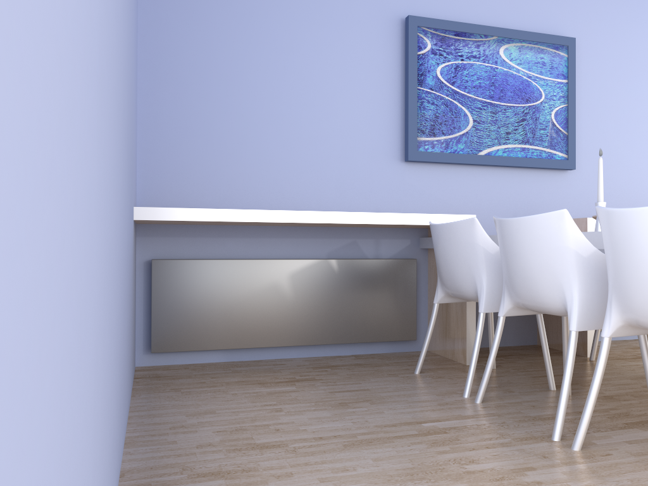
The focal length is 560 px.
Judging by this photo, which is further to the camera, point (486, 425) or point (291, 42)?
point (291, 42)

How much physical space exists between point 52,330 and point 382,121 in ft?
10.4

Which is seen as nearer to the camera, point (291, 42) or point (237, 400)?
point (237, 400)

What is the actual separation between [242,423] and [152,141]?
5.61 ft

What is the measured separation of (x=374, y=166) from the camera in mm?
3474

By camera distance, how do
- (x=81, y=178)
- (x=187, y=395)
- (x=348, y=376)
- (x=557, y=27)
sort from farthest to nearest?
(x=557, y=27), (x=348, y=376), (x=187, y=395), (x=81, y=178)

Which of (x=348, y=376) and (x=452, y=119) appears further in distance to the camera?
(x=452, y=119)

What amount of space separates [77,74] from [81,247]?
0.69ft

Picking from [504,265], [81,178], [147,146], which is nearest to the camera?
[81,178]

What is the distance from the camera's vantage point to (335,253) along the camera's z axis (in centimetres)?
339

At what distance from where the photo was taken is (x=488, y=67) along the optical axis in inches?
143

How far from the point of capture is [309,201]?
335 centimetres

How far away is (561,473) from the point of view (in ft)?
5.35

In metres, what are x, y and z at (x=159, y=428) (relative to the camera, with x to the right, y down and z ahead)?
(-0.59, 0.67, 2.02)

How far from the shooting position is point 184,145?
3140 mm

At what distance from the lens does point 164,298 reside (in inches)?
119

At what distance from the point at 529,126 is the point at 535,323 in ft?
4.35

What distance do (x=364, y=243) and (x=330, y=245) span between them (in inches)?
8.7

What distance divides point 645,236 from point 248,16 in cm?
250

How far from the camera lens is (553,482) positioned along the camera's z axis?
1.56 m

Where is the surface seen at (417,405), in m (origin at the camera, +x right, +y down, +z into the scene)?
(0.39, 0.67, 2.33)

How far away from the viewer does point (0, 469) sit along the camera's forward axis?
1.09 feet

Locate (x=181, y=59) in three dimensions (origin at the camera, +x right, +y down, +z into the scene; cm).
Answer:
(-80, -103, 314)
